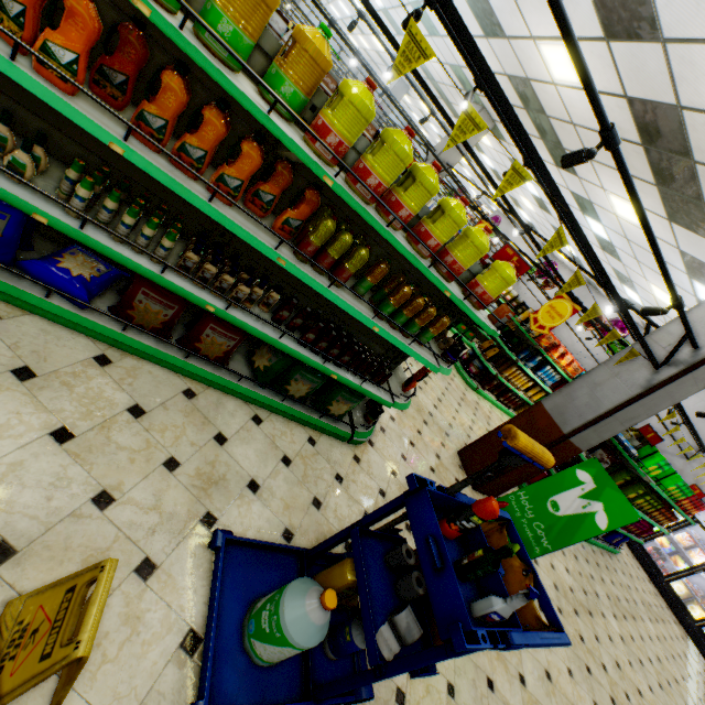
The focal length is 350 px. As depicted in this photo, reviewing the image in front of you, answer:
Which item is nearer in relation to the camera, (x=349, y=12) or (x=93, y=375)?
(x=93, y=375)

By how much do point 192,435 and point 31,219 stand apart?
5.72ft

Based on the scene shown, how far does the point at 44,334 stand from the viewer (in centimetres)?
228

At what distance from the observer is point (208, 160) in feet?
6.70

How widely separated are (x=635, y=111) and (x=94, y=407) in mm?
7331

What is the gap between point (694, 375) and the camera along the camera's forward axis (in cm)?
424

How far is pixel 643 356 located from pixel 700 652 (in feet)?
34.2

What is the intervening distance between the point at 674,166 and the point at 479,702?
7.09 m

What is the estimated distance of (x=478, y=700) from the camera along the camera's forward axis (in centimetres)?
293

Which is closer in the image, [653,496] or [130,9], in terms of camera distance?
[130,9]

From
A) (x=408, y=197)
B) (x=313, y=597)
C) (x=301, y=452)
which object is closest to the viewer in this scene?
(x=313, y=597)

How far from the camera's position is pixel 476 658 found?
10.5 ft

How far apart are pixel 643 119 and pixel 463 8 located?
446cm

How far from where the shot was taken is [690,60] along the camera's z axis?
3705 millimetres

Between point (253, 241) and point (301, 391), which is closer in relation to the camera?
point (253, 241)

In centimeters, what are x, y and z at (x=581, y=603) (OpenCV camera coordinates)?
(366, 401, 564)

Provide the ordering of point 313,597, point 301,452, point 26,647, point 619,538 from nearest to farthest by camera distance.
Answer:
point 26,647
point 313,597
point 301,452
point 619,538

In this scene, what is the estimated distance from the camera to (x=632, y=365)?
15.1 ft

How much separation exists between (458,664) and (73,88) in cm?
472

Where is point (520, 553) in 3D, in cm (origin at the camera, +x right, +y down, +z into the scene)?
(113, 135, 237)

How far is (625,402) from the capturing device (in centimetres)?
449

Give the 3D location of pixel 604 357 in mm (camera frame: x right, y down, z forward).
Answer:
(10365, 204, 14516)

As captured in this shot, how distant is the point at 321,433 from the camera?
3.66 metres
